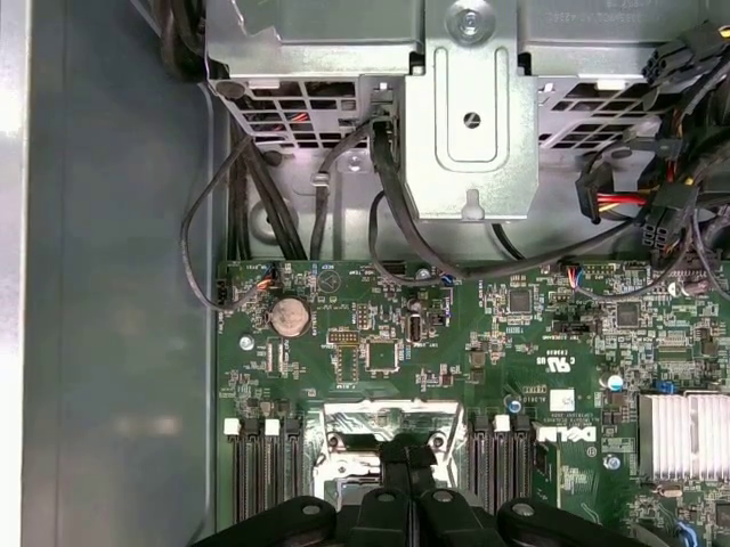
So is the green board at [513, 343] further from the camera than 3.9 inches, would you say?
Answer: yes
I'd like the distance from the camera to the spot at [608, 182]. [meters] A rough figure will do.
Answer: Maybe 0.20 meters.
